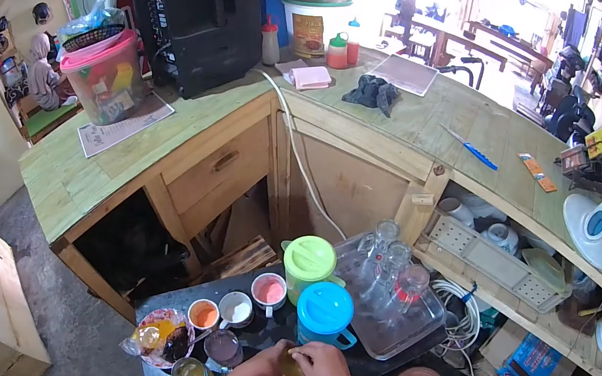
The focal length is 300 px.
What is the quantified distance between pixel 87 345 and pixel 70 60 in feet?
5.149

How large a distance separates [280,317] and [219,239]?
1.624 ft

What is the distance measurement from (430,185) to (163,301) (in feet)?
2.613

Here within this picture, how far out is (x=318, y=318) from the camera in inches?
21.73

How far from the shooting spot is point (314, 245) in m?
0.631

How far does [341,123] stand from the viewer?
0.845 meters

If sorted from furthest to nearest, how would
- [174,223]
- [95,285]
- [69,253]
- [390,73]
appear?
[390,73]
[174,223]
[95,285]
[69,253]

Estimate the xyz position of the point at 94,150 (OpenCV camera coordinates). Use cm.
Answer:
(-58.7, -11.7, 71.8)

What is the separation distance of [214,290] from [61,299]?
5.214 ft

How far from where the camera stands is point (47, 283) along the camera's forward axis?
1.526 metres

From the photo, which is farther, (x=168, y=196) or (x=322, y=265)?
(x=168, y=196)

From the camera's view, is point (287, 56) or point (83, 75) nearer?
point (83, 75)

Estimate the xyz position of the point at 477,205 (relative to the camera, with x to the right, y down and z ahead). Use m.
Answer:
(0.654, 0.058, 0.985)

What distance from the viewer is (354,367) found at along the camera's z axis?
667mm

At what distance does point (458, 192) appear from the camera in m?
0.998

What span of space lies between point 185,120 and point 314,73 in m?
0.428

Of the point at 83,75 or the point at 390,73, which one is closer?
the point at 83,75

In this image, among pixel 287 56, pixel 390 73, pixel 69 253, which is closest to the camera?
pixel 69 253

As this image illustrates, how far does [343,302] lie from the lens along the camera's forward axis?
1.839 ft

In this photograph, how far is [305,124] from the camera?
0.952m

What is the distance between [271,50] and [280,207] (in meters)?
0.674

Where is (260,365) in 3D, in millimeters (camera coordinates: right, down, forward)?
(-68, 323, 480)

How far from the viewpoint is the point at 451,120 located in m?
0.850
